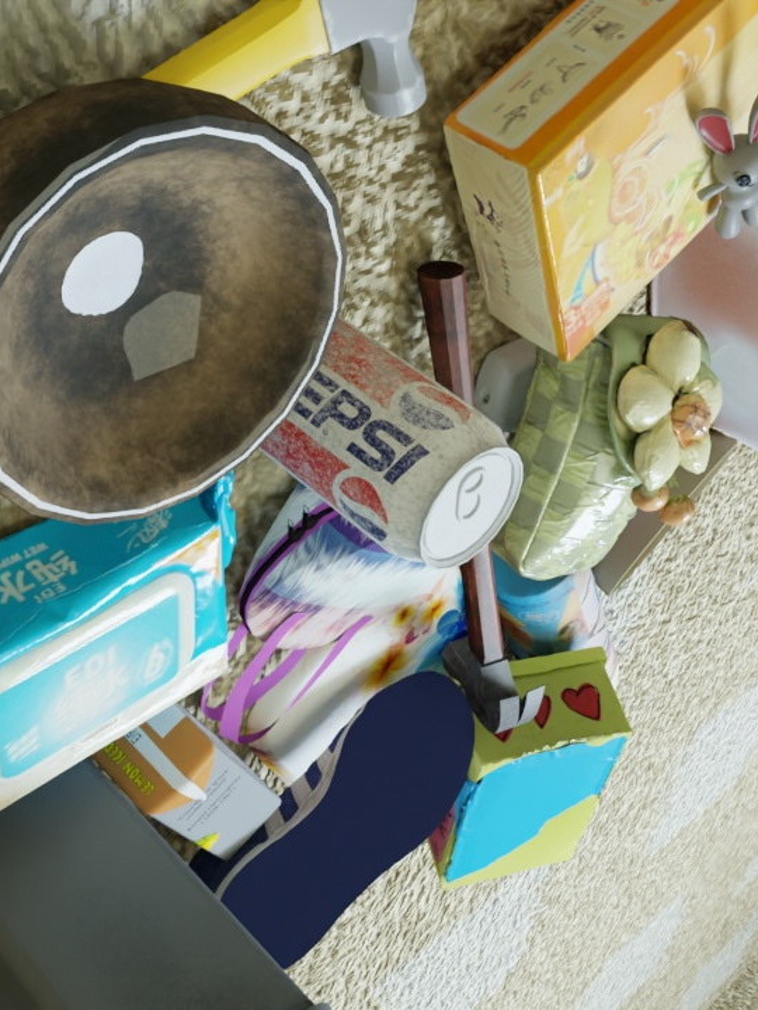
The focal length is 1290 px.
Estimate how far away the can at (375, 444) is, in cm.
61.9
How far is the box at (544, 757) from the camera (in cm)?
96.9
